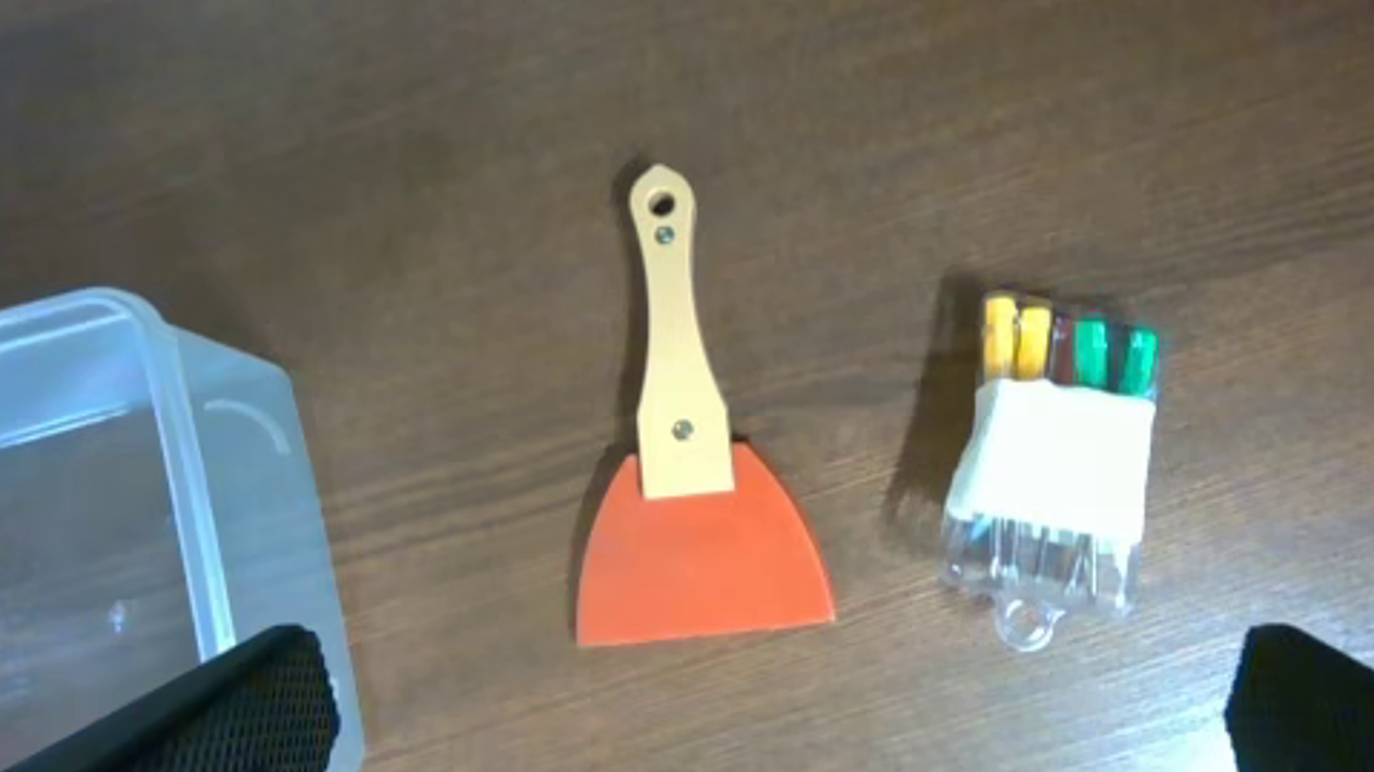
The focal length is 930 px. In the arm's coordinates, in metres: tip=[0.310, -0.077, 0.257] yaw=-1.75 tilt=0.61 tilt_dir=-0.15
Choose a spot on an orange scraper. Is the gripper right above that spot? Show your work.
Orange scraper: pixel (692, 509)
Going straight down, the gripper lands at: (783, 548)
Error right in the image ≈ -0.034 m
Error up in the image ≈ 0.014 m
Image right, in the arm's axes = (cos(yaw), sin(yaw)) = (cos(-1.75), sin(-1.75)) = (-0.178, -0.984)
Image up, in the arm's axes = (-sin(yaw), cos(yaw)) = (0.984, -0.178)
Move = error right × image right + error up × image up = -0.034 × (-0.178, -0.984) + 0.014 × (0.984, -0.178) = (0.020, 0.031) m
Goal = tip + move = (0.310, -0.077) + (0.020, 0.031) = (0.330, -0.046) m
Length of the move = √(0.020² + 0.031²) = 0.037 m
Lined up (within 0.02 m)? 0.037 ≥ 0.02, so no
